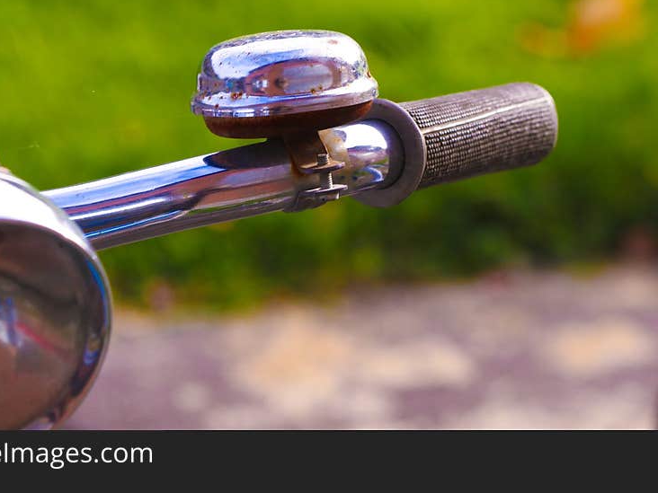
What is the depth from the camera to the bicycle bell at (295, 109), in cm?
71.4
